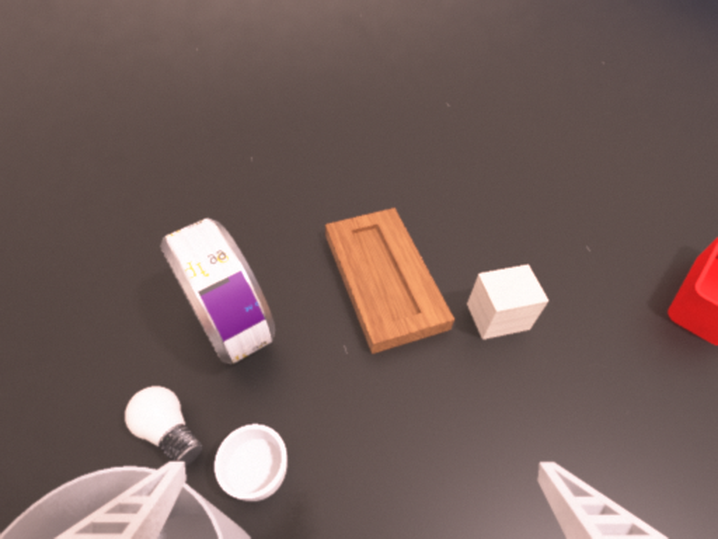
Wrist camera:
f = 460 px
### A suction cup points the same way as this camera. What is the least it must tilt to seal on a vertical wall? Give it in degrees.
53 degrees

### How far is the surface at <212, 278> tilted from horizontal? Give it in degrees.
27 degrees

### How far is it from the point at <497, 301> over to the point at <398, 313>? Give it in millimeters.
65 mm

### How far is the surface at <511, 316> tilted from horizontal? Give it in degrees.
90 degrees

